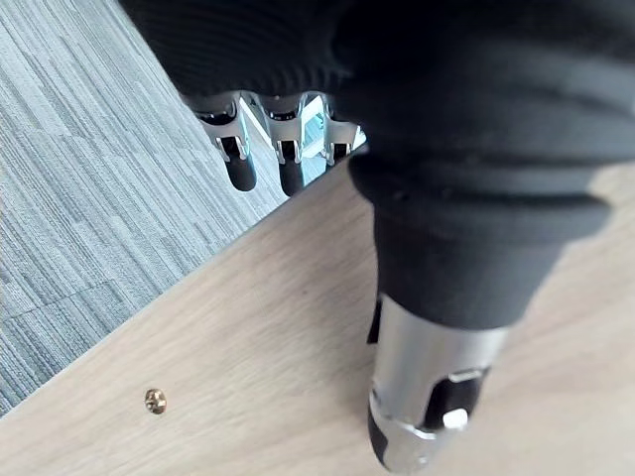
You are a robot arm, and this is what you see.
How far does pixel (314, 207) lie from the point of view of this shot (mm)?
Along the camera's viewing axis, pixel (314, 207) is 80 mm out.
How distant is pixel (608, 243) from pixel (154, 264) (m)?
Pixel (608, 243) lies at a distance from pixel (154, 264) of about 1.085 m.
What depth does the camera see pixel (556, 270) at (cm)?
In this image, the depth of pixel (556, 270) is roughly 6.3 cm.
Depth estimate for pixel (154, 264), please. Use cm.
In camera coordinates, pixel (154, 264) has a depth of 95.9 cm.
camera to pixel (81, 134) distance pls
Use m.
Relative to the camera, pixel (81, 134) sits at a depth of 0.977 m.
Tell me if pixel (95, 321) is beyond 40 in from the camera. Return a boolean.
False
